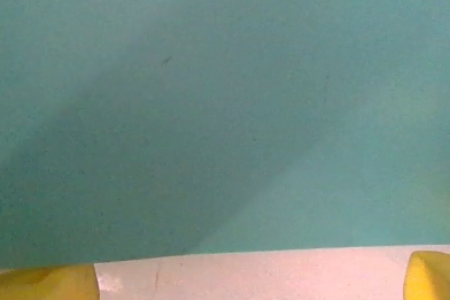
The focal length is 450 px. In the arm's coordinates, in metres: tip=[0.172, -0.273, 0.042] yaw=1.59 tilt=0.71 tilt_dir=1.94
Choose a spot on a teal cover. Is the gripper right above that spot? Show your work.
Teal cover: pixel (162, 44)
Spot straight below the gripper: (182, 227)
Offset right in the picture ≈ -0.003 m
Offset up in the picture ≈ 0.047 m
Picture right, in the arm's axes = (cos(yaw), sin(yaw)) = (cos(1.59), sin(1.59)) = (-0.019, 1.000)
Picture up, in the arm's axes = (-sin(yaw), cos(yaw)) = (-1.000, -0.019)
Move = offset right × picture right + offset up × picture up = -0.003 × (-0.019, 1.000) + 0.047 × (-1.000, -0.019) = (-0.047, -0.004) m
New position = tip + move = (0.172, -0.273) + (-0.047, -0.004) = (0.125, -0.277) m
Distance to move = √((-0.047)² + (-0.004)²) = 0.047 m
Lined up (within 0.02 m)? 0.047 ≥ 0.02, so no
